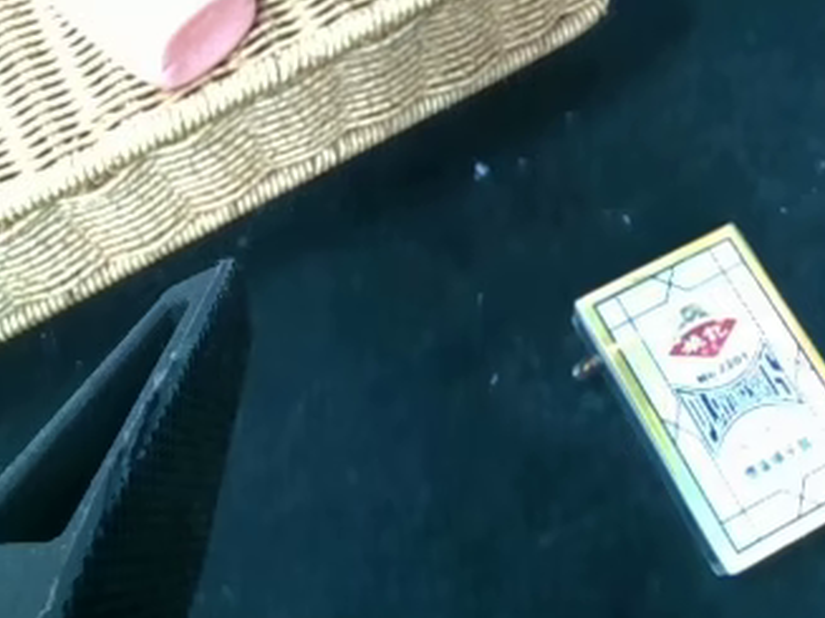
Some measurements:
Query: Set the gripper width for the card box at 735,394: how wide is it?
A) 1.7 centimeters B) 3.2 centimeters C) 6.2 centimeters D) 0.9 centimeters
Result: C
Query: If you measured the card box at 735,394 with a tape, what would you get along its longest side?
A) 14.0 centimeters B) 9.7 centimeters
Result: B
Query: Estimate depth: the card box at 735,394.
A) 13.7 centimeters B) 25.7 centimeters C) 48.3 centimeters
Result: B
